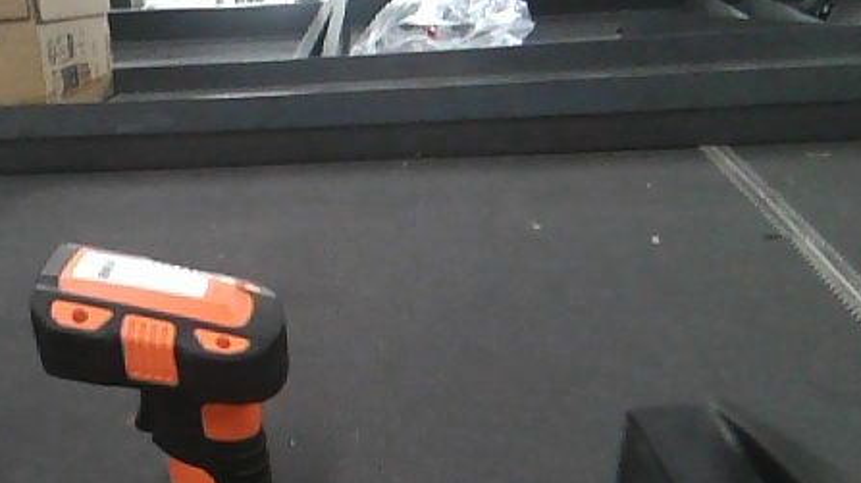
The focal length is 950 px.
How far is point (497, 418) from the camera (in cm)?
58.3
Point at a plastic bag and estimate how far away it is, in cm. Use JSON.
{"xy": [436, 16], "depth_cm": 168.2}
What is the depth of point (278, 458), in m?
0.564
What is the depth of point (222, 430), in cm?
40.8
